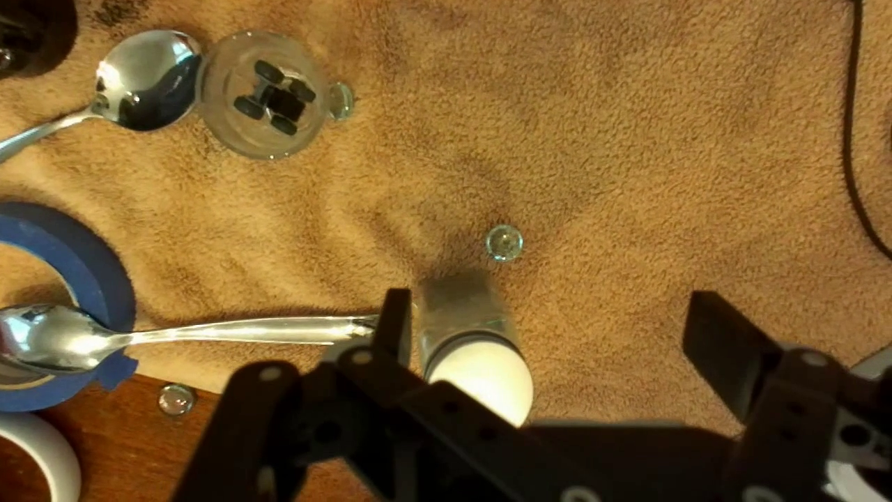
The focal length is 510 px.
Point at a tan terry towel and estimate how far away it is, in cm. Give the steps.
Location: (617, 124)
Opposite edges: (75, 215), (853, 215)
Size in pixels = 853 − 75 = 778 px
Physical size ≈ 43.1 cm
Depth = focal length × physical size ÷ size in pixels = 510 × 43.1 ÷ 778 = 28.3 cm
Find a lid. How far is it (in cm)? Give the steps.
Location: (481, 364)
Opposite edges: (441, 348), (532, 395)
Size in pixels = √((532 − 441)² + (395 − 348)²) = 102 px
Physical size ≈ 4.0 cm
Depth = focal length × physical size ÷ size in pixels = 510 × 4.0 ÷ 102 = 20.0 cm
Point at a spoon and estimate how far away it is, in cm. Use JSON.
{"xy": [147, 72], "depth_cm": 23.9}
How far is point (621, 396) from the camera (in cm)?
31.5
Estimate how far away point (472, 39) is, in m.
0.26
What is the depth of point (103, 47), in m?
0.25
